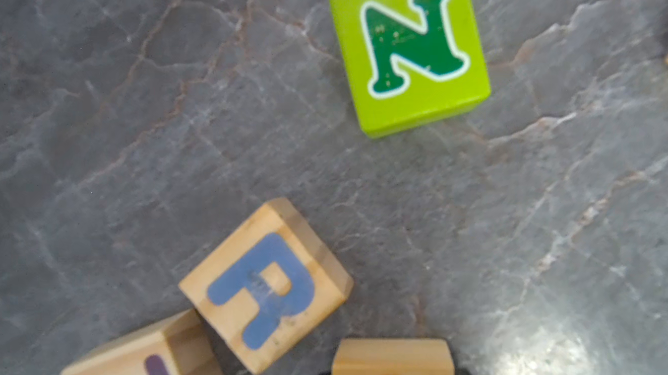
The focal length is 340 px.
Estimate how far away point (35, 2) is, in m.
0.091
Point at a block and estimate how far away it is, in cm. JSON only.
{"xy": [406, 28], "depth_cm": 7.1}
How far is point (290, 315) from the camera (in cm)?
8.2
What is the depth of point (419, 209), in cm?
9.2
